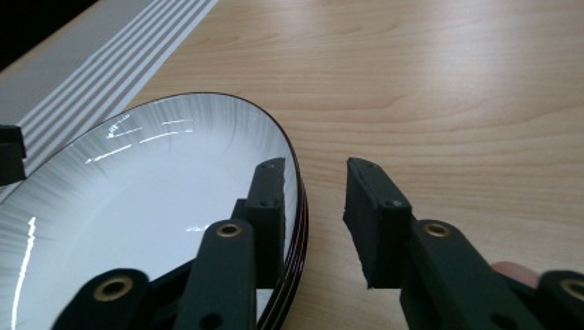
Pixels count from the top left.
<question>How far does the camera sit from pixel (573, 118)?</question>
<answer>0.167 m.</answer>
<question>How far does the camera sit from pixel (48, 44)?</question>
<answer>0.494 m.</answer>
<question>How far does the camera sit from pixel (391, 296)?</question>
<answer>0.135 m.</answer>
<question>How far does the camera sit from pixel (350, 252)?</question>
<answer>0.153 m.</answer>
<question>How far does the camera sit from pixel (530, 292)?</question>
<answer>0.060 m.</answer>
